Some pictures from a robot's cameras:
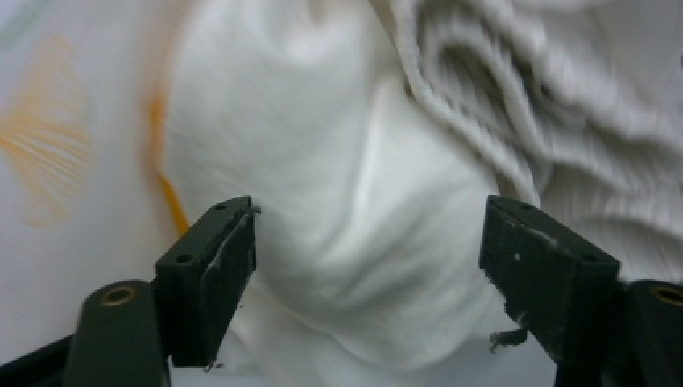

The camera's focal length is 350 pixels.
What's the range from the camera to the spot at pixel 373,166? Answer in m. approximately 0.103 metres
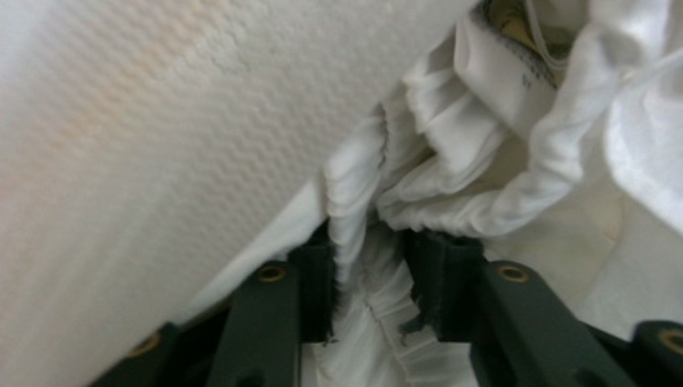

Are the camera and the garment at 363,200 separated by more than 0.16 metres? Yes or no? no
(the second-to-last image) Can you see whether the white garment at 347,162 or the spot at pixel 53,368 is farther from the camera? the white garment at 347,162
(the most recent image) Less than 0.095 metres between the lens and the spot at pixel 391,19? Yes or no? yes
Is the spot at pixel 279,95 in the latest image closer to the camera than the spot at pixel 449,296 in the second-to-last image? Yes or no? yes
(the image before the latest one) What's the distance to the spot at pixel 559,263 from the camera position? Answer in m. approximately 0.069 metres
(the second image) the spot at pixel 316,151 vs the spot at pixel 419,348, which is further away the spot at pixel 419,348
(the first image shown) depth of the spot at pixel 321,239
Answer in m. approximately 0.099 metres
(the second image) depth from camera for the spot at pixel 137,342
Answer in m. approximately 0.069 metres
